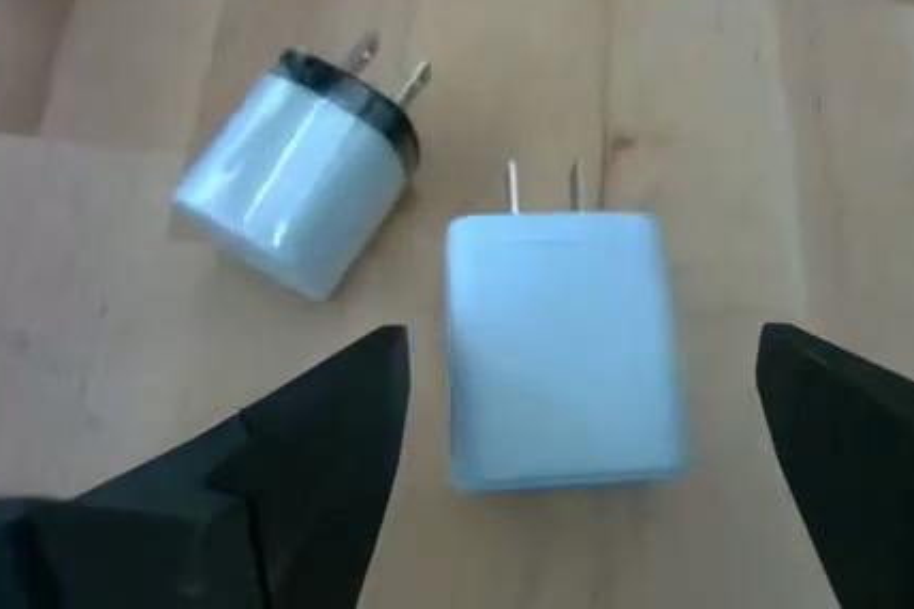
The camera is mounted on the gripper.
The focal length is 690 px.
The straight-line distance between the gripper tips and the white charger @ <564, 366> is 0.005 m.
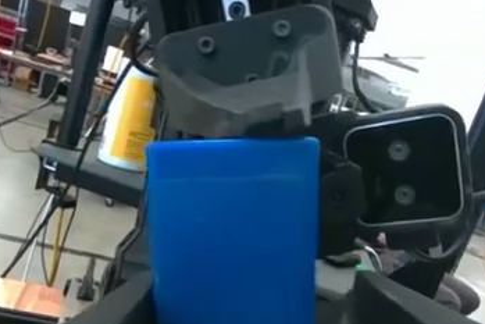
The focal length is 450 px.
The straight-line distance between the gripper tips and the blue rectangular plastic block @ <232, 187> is 0.029 m.
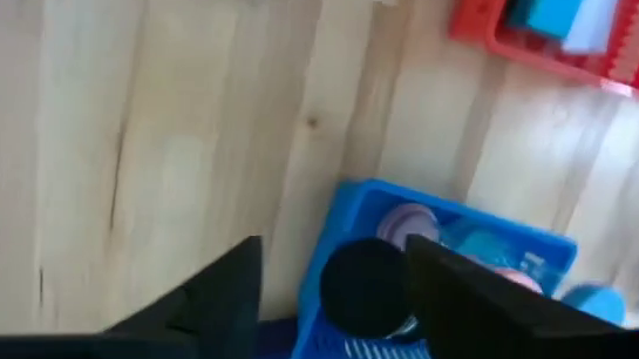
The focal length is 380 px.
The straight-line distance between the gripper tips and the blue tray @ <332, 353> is 0.140 m.
